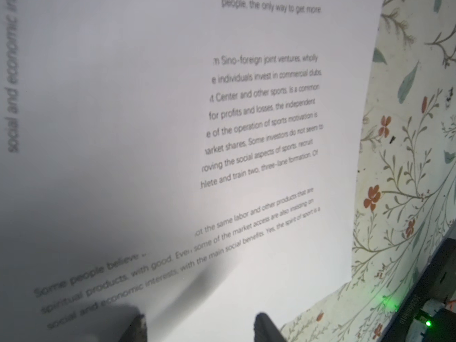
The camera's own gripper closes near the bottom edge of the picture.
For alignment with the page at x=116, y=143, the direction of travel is left.
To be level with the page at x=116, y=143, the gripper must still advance 2 cm.
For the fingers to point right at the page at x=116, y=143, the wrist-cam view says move up.
